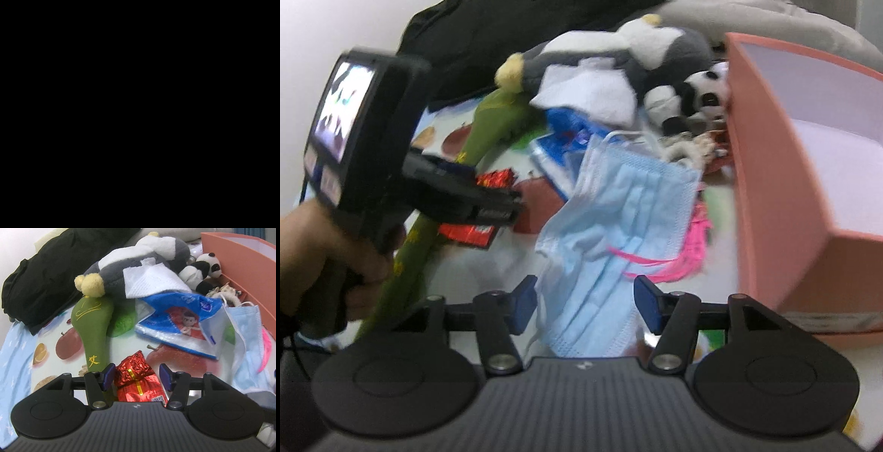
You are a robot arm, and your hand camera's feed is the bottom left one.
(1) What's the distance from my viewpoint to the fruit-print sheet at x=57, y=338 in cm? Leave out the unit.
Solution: 28.6
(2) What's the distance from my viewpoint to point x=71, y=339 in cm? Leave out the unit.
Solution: 26.7
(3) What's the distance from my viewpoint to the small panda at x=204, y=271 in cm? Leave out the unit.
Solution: 22.6
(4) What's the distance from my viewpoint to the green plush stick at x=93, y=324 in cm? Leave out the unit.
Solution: 21.0
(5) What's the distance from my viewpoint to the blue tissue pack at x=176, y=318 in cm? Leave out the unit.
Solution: 18.6
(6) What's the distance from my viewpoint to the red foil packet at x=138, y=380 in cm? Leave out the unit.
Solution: 14.9
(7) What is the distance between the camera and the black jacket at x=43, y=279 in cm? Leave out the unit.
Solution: 30.4
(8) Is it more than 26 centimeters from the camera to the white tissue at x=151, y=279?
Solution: no
